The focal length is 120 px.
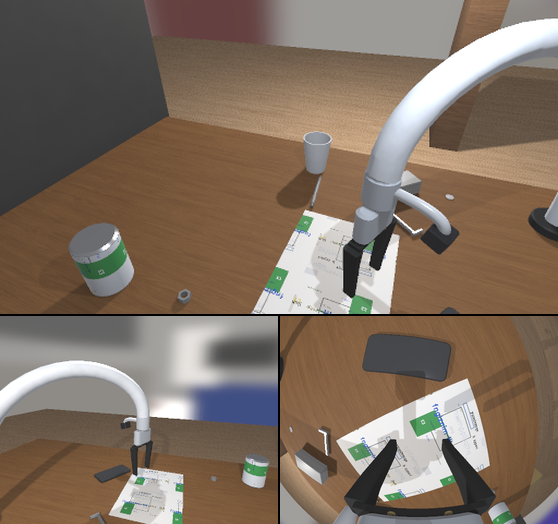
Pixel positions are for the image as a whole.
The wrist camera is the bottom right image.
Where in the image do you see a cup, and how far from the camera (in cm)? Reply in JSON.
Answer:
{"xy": [346, 517], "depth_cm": 24.2}

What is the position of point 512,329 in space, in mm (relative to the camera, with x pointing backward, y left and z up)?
(-154, -211, 205)

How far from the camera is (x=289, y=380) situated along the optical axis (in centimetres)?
17.7

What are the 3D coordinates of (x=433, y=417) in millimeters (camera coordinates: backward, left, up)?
(-209, -26, 4)

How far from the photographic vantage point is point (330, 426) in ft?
0.70

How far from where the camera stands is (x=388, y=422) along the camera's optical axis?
21.1 centimetres

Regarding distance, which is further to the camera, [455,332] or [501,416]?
[501,416]

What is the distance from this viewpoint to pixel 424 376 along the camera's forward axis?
0.18 m

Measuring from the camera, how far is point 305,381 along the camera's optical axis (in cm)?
18.3

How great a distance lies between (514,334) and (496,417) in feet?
0.66

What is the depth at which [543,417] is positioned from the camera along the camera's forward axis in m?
0.92

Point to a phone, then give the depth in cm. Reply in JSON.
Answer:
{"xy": [407, 357], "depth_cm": 17.3}

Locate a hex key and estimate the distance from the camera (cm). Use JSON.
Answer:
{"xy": [326, 440], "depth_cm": 21.4}

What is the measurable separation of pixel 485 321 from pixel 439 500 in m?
0.44

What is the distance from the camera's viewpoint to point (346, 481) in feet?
0.84

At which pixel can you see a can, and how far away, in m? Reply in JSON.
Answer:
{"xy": [501, 514], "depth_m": 0.246}

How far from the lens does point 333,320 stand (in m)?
0.15

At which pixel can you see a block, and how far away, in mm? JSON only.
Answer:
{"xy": [311, 466], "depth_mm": 207}

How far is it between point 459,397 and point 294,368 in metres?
0.41

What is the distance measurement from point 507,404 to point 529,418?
9.7cm

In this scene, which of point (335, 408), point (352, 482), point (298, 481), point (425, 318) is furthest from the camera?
point (298, 481)

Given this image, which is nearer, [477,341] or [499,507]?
[477,341]
